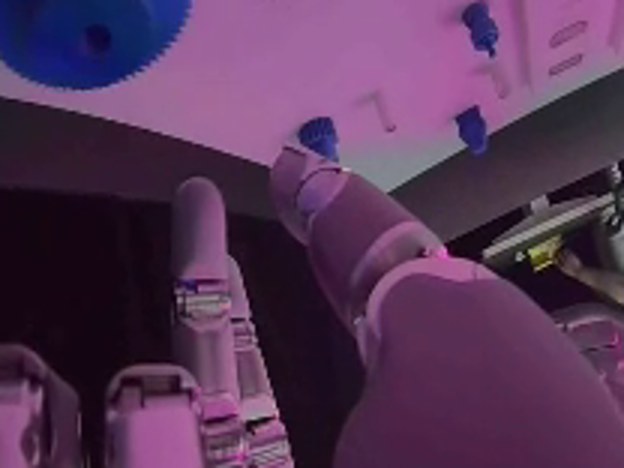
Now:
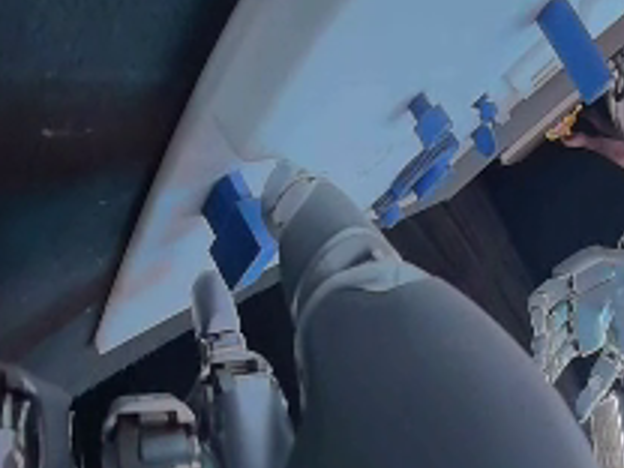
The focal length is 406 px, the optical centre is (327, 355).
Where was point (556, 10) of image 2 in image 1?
out of view
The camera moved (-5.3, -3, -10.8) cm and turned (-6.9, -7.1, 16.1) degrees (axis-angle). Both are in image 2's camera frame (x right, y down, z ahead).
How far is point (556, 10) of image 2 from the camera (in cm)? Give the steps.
Match in image 1: out of view, so can't triangulate
Depth ≈ 12.0 cm
